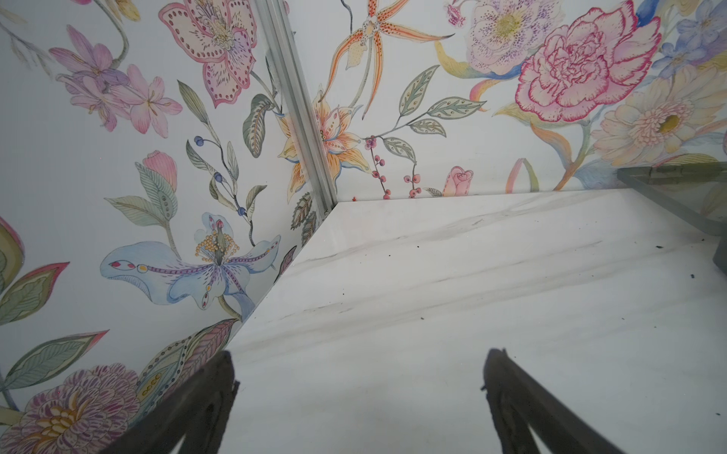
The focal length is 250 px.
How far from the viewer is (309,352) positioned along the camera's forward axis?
0.853 ft

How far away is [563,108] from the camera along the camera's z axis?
15.17 inches

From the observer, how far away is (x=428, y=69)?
415 mm

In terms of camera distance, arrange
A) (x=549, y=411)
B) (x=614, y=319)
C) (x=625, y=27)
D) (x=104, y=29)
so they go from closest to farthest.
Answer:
1. (x=549, y=411)
2. (x=614, y=319)
3. (x=104, y=29)
4. (x=625, y=27)

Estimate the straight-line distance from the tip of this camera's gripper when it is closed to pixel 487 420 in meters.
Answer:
0.151

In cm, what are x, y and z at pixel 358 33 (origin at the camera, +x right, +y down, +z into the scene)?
(-0.2, -28.6, 41.8)

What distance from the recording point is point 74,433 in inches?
8.71

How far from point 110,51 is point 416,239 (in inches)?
15.54

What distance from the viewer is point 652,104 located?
353mm

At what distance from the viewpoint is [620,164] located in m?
0.392

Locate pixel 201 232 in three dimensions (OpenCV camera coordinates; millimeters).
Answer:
(-206, 16, 331)

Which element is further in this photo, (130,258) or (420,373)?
(130,258)

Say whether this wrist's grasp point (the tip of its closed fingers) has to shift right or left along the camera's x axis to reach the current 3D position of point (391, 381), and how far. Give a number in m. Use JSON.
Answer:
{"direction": "right", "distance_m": 0.028}

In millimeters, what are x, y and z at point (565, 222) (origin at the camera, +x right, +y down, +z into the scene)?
(270, 3, 335)

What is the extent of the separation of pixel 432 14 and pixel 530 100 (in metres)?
0.194

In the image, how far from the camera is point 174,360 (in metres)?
0.296

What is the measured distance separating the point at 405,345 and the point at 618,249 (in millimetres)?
257

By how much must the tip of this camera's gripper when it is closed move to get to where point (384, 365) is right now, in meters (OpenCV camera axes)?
(0.023, 0.072, 0.137)

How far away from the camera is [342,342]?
0.851ft

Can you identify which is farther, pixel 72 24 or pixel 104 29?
pixel 104 29

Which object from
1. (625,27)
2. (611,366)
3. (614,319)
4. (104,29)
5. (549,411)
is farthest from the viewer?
(625,27)

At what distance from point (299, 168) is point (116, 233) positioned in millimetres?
310

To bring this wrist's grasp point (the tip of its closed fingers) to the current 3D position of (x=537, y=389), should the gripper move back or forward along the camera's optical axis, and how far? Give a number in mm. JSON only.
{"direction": "back", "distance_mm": 22}

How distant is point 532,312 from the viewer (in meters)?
0.240

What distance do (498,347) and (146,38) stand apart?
45.7 centimetres

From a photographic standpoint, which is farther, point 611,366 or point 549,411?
point 611,366

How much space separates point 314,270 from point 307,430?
192 millimetres
